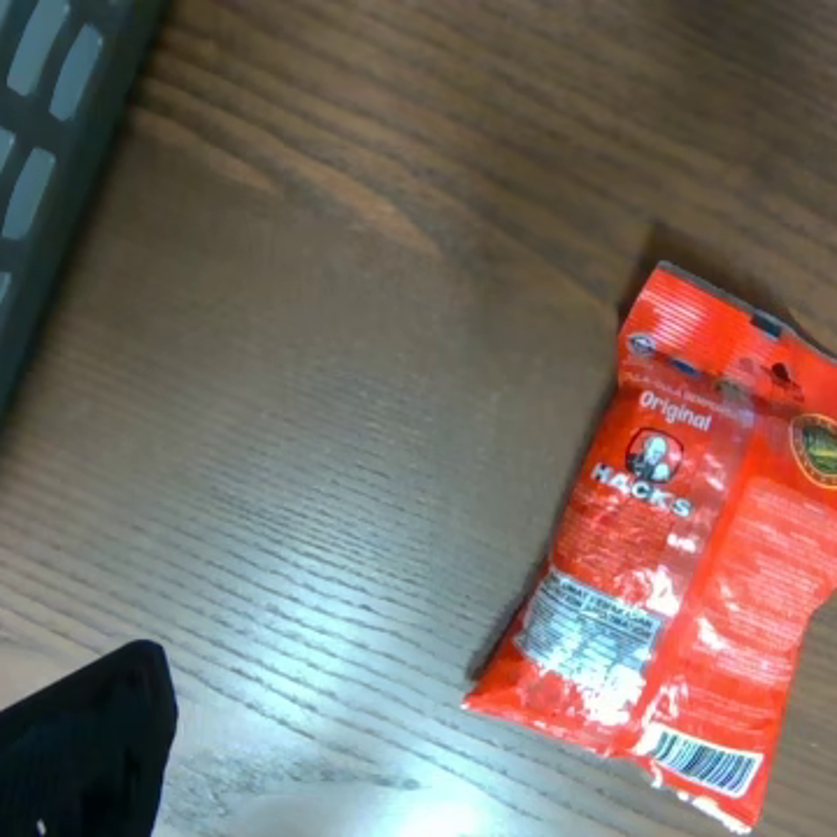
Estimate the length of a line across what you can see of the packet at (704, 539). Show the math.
Physical size ≈ 15.7 cm
Edge pixels: (609, 756), (795, 333)
Size in pixels = √((795 − 609)² + (756 − 333)²) = 462 px
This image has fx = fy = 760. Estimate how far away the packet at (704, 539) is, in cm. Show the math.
Depth = focal length × physical size / size in pixels = 760 × 15.7 / 462 = 25.8 cm
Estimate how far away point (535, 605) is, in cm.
25.6
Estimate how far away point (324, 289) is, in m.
0.267
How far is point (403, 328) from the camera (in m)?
0.269
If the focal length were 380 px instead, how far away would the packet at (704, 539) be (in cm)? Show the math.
Depth = focal length × physical size / size in pixels = 380 × 15.7 / 462 = 12.9 cm
